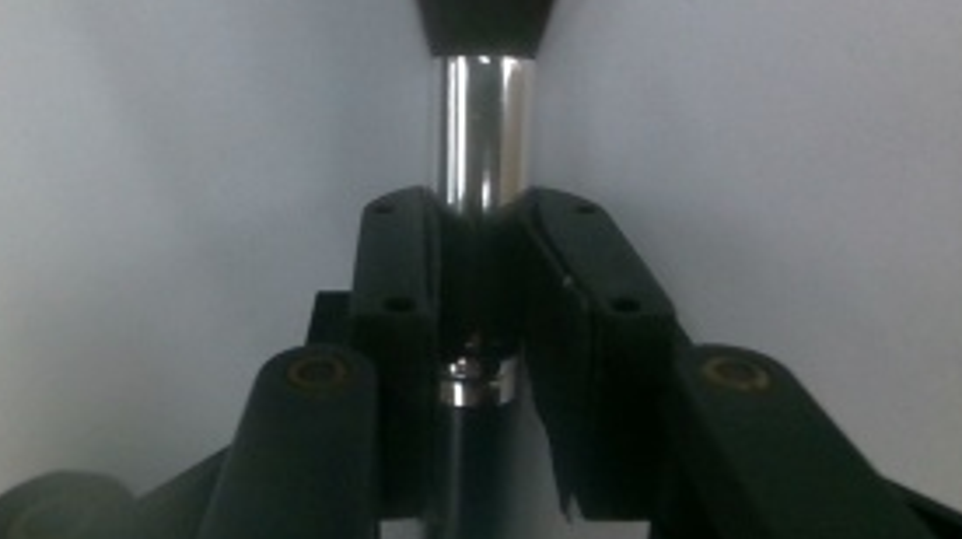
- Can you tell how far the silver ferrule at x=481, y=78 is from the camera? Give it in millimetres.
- 84 millimetres
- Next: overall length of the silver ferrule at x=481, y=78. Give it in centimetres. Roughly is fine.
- 2 centimetres
